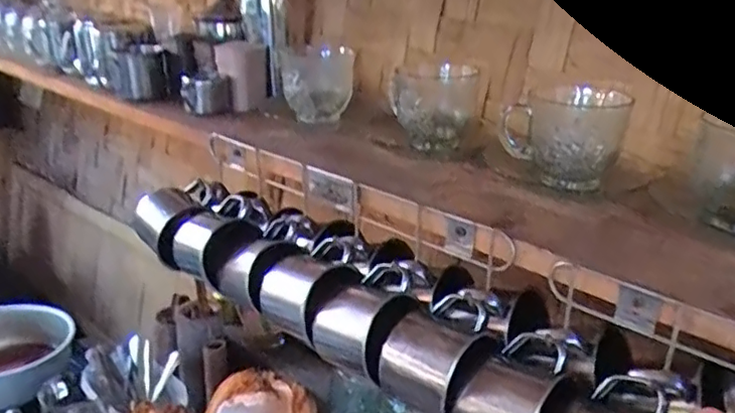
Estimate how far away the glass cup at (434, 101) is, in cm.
59.9
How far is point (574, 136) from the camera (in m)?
0.474
